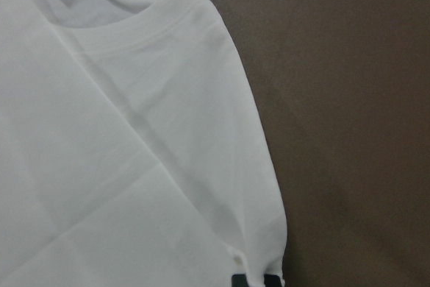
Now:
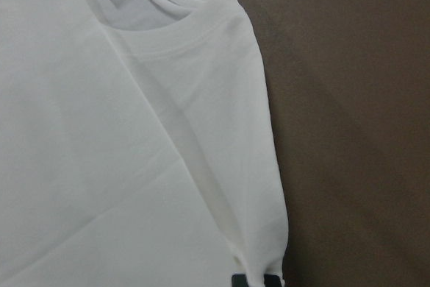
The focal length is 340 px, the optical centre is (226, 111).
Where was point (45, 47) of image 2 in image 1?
out of view
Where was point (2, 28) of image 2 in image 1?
out of view
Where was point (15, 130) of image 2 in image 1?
out of view
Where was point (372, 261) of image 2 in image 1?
out of view
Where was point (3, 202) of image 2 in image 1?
out of view
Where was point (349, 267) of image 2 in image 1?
out of view
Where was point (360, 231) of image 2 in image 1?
out of view
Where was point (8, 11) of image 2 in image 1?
out of view
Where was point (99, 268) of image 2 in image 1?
out of view
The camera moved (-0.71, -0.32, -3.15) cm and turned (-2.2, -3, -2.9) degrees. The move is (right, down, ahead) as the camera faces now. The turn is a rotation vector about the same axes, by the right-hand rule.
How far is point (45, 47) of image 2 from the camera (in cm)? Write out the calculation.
Same point in image 1: out of view, so can't triangulate
Depth by eye ~ 27.2 cm
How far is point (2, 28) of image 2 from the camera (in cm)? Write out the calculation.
Same point in image 1: out of view, so can't triangulate
Depth by eye ~ 28.9 cm
